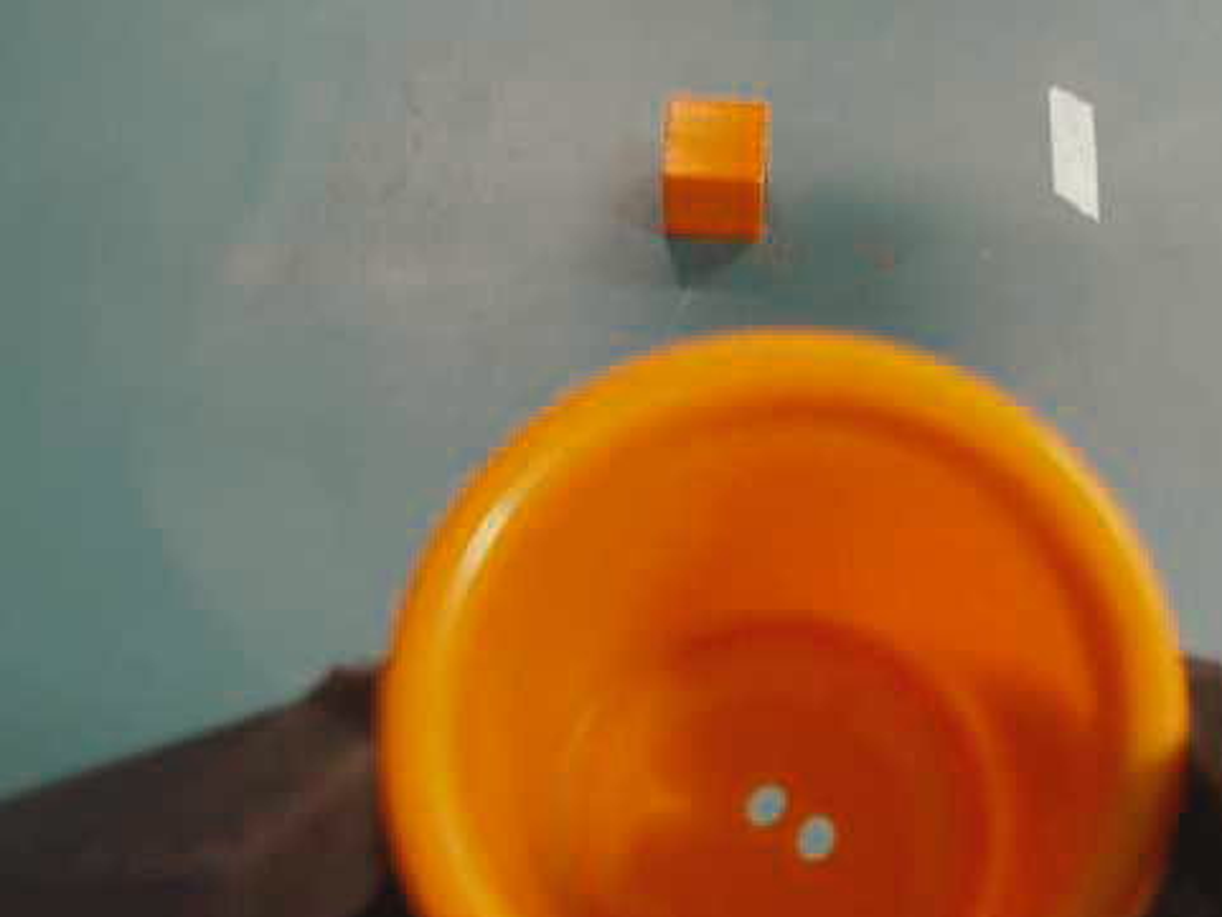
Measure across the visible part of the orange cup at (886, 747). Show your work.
Real span: about 5.7 cm
Edge pixels: (389, 670), (1174, 793)
Span in pixels = sqrt((1174 - 389)^2 + (793 - 670)^2) = 795 px
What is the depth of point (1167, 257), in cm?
42.5
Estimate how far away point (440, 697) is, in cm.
11.6
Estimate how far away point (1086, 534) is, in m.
0.123
